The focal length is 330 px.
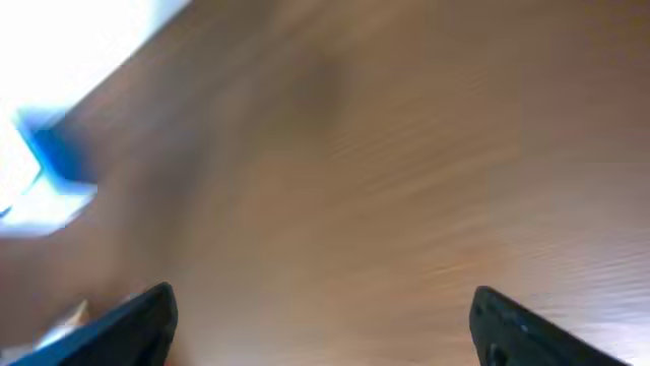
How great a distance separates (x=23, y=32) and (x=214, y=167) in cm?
22.7

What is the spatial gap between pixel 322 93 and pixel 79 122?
34.8 cm

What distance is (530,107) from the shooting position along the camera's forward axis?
24.0cm

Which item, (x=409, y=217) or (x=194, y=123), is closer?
(x=409, y=217)

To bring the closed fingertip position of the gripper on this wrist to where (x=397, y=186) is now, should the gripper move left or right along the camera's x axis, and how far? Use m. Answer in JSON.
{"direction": "right", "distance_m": 0.063}

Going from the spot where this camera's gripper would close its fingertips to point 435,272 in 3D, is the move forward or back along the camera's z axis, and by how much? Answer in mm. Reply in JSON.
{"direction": "forward", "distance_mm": 169}

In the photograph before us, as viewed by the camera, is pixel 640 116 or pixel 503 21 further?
pixel 503 21

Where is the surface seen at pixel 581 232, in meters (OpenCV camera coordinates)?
(0.181, 0.035, 0.228)

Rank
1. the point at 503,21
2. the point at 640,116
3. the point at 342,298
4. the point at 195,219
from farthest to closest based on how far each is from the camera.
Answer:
the point at 195,219 > the point at 342,298 > the point at 503,21 > the point at 640,116

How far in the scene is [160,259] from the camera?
377 mm

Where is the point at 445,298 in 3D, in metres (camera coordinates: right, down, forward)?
(0.098, 0.093, 0.261)

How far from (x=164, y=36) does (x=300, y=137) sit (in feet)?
0.708

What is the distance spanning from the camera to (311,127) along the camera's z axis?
1.005ft

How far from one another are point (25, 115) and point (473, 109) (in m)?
0.534

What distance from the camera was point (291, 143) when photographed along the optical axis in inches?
12.35

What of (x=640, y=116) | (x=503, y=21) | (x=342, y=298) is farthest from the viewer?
(x=342, y=298)

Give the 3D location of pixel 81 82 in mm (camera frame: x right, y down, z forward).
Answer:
(-308, -126, 418)

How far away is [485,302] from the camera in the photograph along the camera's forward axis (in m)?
0.086

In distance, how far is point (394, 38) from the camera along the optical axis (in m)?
0.278

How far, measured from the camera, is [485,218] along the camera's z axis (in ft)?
0.822

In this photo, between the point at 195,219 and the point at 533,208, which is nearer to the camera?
the point at 533,208

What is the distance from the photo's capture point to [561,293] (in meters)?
0.232

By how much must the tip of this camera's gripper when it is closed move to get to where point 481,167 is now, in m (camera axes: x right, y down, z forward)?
(0.123, -0.046, 0.157)

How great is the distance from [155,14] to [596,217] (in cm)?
45.8

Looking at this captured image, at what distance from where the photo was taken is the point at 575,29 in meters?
0.230

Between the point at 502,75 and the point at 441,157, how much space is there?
2.94 inches

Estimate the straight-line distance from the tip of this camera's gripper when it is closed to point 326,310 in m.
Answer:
0.220
